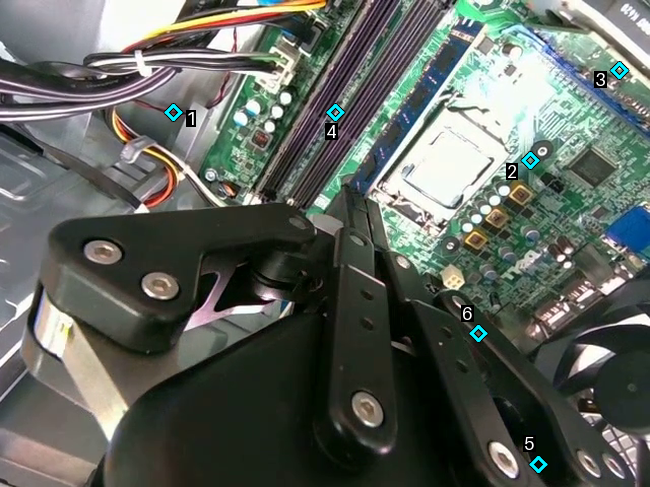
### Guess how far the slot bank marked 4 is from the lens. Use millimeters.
Roughly 214 millimeters from the viewpoint.

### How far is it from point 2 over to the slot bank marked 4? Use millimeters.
It comes to 112 millimeters.

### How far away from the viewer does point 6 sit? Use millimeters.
Point 6 sits about 108 millimeters away.

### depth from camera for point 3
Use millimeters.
The depth is 138 millimeters.

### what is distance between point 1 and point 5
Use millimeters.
About 240 millimeters, straight-line.

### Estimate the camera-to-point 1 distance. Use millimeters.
Point 1 sits about 239 millimeters away.

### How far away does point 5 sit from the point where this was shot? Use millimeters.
The depth is 82 millimeters.

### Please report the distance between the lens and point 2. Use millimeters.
I'd estimate 222 millimeters.

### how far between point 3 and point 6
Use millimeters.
About 108 millimeters apart.

